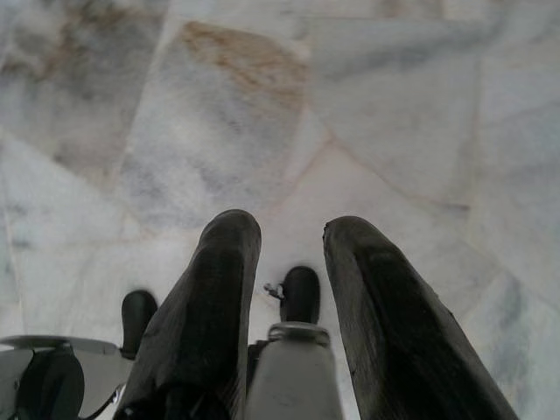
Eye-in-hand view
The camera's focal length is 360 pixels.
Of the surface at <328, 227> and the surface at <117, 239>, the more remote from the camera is the surface at <117, 239>.
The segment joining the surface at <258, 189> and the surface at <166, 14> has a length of 39.5 centimeters.
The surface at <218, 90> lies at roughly 68.8 centimeters from the camera.
